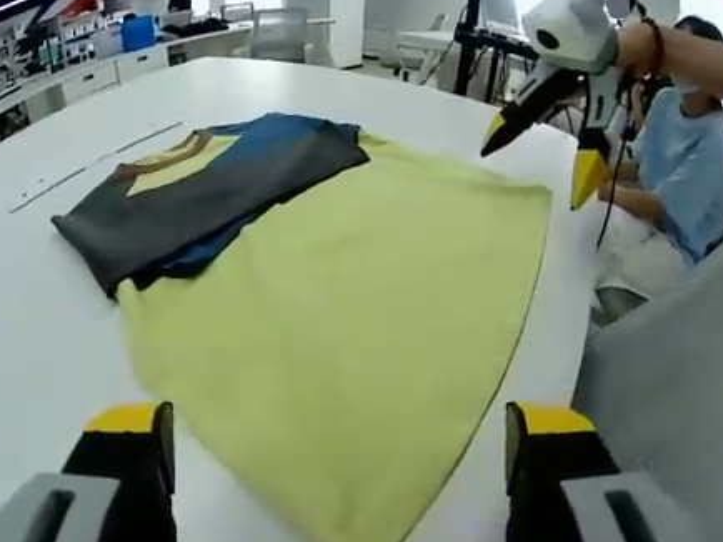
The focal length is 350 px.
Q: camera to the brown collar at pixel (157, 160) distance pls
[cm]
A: 34.7
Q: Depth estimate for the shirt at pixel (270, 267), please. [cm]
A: 23.5
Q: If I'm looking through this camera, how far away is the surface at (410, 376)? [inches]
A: 7.2
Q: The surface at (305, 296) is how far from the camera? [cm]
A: 21.9
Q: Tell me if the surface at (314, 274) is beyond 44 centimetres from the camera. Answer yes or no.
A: no
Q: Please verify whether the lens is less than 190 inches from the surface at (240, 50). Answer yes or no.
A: yes
